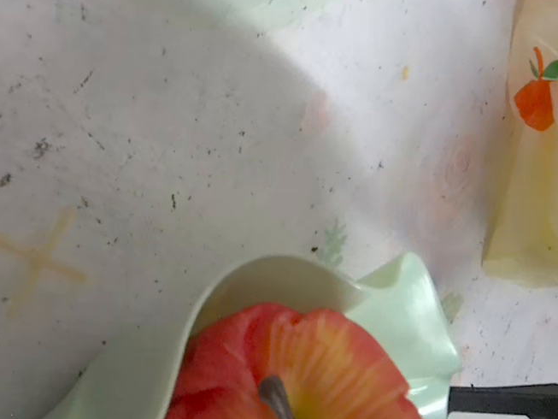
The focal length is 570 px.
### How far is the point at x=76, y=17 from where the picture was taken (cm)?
Relative to the camera, the point at x=76, y=17 sits at a depth of 13.5 cm.

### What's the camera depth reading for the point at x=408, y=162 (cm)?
The camera sees the point at x=408, y=162 at a depth of 28.8 cm.

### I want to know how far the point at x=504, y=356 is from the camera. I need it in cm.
By my estimate, the point at x=504, y=356 is 49.5 cm from the camera.

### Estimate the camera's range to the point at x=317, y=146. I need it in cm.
The point at x=317, y=146 lies at roughly 22.8 cm from the camera.

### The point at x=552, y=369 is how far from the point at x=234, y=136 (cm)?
Going straight from the point at x=234, y=136 to the point at x=552, y=369 covers 53.6 cm.

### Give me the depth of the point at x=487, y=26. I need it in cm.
The picture puts the point at x=487, y=26 at a depth of 30.8 cm.

